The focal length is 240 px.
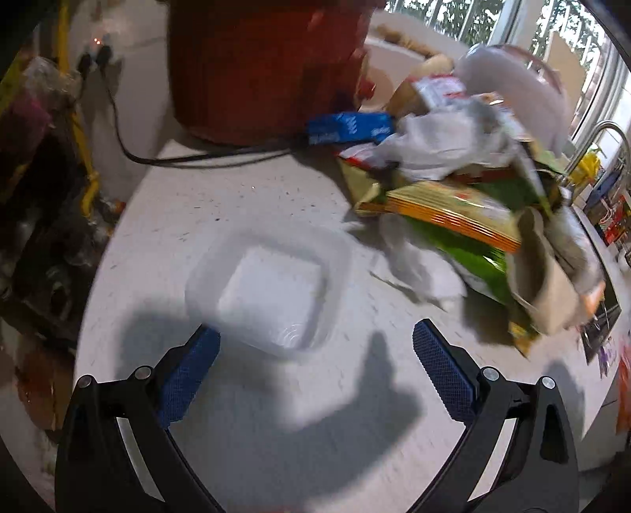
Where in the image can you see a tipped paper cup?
(544, 284)

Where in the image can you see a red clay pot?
[268,67]

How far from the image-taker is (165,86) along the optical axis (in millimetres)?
284

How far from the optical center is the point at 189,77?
14.2 cm

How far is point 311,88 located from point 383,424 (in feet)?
0.80

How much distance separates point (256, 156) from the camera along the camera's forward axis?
213 mm

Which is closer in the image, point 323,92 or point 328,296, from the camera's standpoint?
point 328,296

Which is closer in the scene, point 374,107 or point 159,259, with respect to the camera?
point 159,259

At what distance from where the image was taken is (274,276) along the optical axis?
14.6 centimetres

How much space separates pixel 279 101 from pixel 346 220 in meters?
0.12

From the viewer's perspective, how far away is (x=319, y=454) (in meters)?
0.09

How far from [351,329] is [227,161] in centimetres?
18.1

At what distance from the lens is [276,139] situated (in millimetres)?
204

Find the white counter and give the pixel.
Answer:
[221,205]

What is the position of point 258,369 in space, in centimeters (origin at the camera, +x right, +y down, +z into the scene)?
(-3.0, 5.8, 11.3)

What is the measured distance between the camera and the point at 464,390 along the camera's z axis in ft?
0.20

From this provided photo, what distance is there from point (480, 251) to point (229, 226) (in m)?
0.17

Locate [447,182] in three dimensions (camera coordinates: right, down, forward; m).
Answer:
(0.085, -0.048, 0.138)

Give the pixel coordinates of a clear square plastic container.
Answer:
[272,292]

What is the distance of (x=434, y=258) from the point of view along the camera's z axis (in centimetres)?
14.6

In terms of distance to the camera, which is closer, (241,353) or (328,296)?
(241,353)
